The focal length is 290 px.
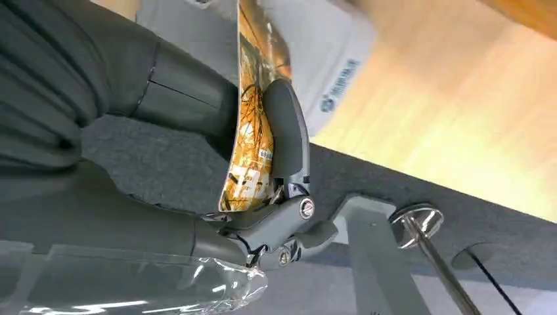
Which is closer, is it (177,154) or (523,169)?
(523,169)

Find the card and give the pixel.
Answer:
(253, 140)

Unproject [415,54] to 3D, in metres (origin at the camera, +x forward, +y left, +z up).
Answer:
(0.203, -0.098, 0.076)

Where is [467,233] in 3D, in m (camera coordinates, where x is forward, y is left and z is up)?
(1.916, -1.282, -0.508)

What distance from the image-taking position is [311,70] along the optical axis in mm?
171

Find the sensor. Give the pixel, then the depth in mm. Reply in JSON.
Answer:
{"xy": [332, 46], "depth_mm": 164}

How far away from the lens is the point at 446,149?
26.2cm

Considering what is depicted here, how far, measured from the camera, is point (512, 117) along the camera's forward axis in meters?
0.250

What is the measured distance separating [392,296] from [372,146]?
110.6 centimetres

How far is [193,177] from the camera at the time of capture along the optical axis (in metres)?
1.194

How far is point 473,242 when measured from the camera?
1997 mm

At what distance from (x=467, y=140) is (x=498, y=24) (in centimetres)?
10.1

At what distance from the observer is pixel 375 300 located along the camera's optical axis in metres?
1.159

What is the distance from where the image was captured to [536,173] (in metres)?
0.299

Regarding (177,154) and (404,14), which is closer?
(404,14)

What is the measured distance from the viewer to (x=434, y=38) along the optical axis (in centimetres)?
19.8

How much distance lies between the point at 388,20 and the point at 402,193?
149.8cm

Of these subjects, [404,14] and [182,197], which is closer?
[404,14]

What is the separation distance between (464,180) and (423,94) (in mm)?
123
